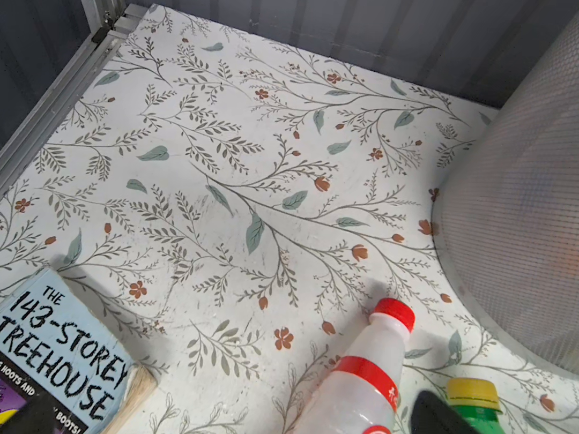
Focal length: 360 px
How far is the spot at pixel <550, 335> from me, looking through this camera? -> roughly 11.8 in
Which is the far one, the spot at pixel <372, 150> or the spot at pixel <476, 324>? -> the spot at pixel <372, 150>
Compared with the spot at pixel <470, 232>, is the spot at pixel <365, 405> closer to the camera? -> yes
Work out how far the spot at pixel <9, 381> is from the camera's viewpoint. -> roughly 8.8 in
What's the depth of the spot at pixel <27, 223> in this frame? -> roughly 11.7 in
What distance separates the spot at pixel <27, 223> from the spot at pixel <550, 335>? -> roughly 17.0 in
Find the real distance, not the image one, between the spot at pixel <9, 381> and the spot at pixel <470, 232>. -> roughly 14.4 in
